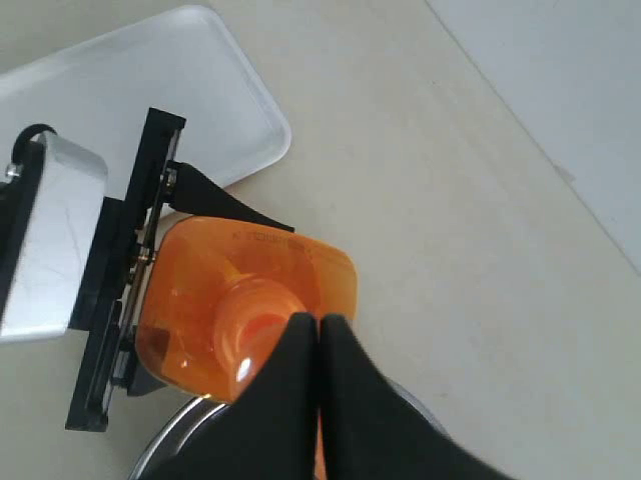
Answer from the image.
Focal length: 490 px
Along where the gripper points, the separation between its tips and the bottle at x=200, y=300 is 3.2in.
To point right at the white tray at x=130, y=90, I need to shift 6.5in to the left and 1.0in up.
To bring the tool in line with the bottle at x=200, y=300, nudge it left.
The forward distance from the fingertips along the tool axis to the white tray at x=130, y=90 is 14.0in.
